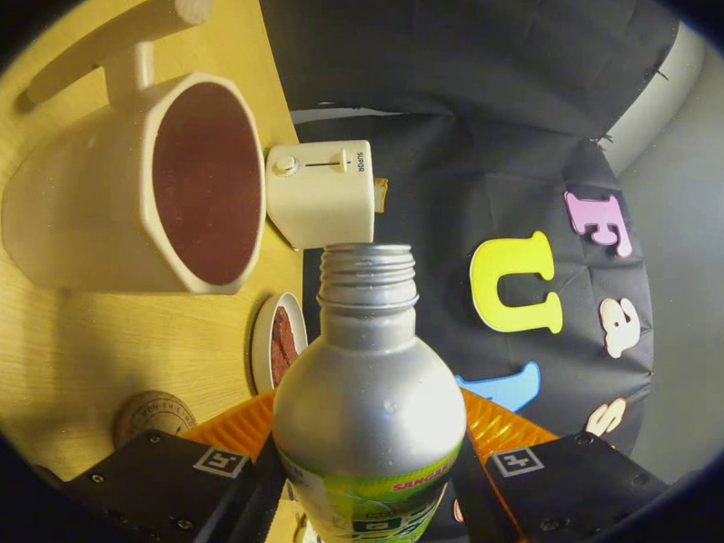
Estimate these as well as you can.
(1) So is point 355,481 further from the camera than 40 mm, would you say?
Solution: Yes.
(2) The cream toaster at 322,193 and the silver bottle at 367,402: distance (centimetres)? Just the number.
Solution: 37.4
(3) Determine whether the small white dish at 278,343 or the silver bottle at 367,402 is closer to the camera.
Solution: silver bottle
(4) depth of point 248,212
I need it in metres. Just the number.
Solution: 0.131
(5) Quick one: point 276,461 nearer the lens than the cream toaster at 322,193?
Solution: Yes.
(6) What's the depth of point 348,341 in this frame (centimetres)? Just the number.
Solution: 8.5
